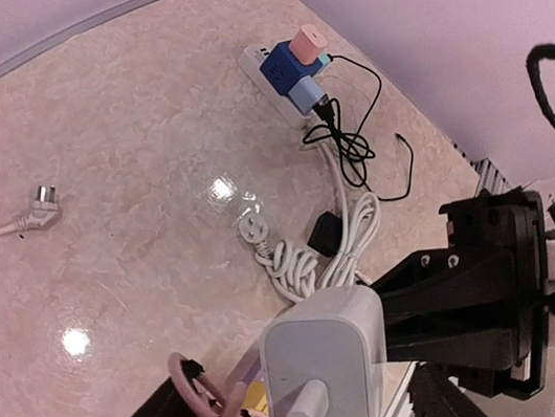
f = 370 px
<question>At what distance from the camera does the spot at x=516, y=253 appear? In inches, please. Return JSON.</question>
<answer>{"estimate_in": 5.2}</answer>
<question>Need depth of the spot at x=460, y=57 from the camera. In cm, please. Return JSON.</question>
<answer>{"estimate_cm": 68.7}</answer>
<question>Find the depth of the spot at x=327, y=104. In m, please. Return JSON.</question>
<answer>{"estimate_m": 0.513}</answer>
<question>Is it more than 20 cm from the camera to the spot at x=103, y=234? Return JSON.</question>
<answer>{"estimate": true}</answer>
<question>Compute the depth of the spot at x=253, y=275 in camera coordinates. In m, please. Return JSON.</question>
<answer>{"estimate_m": 0.447}</answer>
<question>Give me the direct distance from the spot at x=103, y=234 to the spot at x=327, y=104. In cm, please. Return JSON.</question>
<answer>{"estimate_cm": 34.6}</answer>
